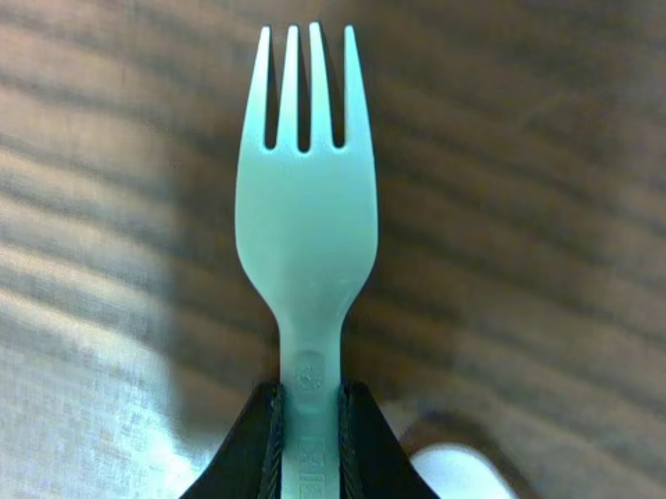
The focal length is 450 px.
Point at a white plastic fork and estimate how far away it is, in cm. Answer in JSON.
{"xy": [307, 191], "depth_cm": 8.4}
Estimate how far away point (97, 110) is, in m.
0.088
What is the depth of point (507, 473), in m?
0.099
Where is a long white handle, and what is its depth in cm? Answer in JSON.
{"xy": [310, 347], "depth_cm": 8.7}
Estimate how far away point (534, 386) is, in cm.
9.5
